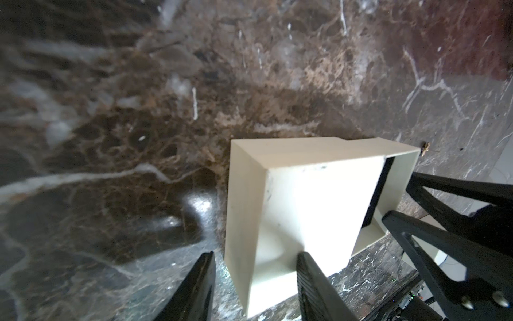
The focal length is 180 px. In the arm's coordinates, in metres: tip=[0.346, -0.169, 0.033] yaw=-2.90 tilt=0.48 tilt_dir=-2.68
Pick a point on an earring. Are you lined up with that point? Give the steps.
Earring: at (425, 147)
Spot straight below the gripper: (254, 262)
Error right in the image ≈ 0.237 m
Error up in the image ≈ 0.019 m
Image right, in the arm's axes = (cos(yaw), sin(yaw)) = (cos(-2.90), sin(-2.90)) = (-0.971, -0.239)
Image up, in the arm's axes = (-sin(yaw), cos(yaw)) = (0.239, -0.971)
Move = error right × image right + error up × image up = 0.237 × (-0.971, -0.239) + 0.019 × (0.239, -0.971) = (-0.226, -0.075) m
Target = tip + move = (0.346, -0.169) + (-0.226, -0.075) = (0.120, -0.244) m
Distance to move = √((-0.226)² + (-0.075)²) = 0.238 m
Lined up (within 0.02 m)? 0.238 ≥ 0.02, so no
